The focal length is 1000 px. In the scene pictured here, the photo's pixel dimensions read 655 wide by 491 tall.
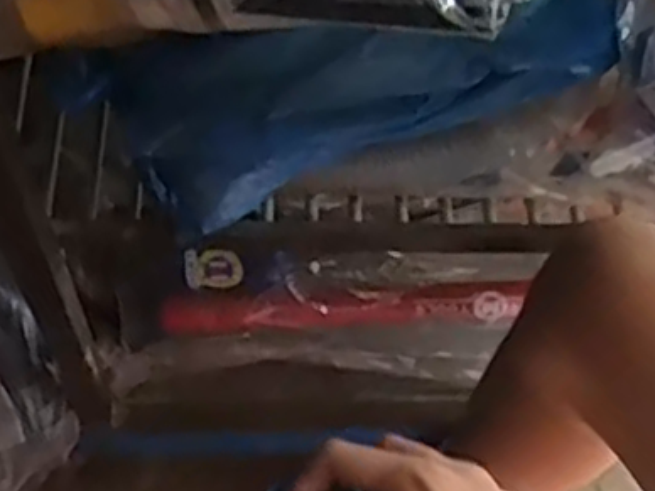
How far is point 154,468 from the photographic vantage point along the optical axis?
1007 millimetres

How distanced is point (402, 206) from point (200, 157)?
0.150 m

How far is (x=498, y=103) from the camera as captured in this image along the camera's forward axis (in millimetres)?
658

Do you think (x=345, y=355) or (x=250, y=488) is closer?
(x=345, y=355)

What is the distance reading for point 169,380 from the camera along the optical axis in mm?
866

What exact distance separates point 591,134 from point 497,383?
0.207m

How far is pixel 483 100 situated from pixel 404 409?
0.317 meters

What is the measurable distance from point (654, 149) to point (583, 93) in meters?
0.066

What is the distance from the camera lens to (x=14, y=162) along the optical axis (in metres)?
0.542

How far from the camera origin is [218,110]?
0.603 meters

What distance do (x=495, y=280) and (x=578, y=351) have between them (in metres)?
0.321

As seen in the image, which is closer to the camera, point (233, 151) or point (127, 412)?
point (233, 151)

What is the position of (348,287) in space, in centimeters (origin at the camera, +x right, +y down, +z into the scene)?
(1.7, 3.6, 84.2)

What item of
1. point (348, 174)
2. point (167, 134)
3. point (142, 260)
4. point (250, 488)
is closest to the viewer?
point (167, 134)

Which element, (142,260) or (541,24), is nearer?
(541,24)

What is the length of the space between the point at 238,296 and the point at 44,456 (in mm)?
219

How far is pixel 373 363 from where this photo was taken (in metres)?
0.845

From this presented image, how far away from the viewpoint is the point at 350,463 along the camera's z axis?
392mm

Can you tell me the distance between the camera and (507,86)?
2.140ft

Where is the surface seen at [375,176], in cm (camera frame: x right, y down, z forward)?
(3.2, -4.6, 67.7)

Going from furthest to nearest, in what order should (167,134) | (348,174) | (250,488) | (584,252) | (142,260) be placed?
(250,488) → (142,260) → (348,174) → (167,134) → (584,252)

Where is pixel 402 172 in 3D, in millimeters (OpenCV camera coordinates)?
(50, -48, 678)

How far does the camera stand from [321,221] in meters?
0.691
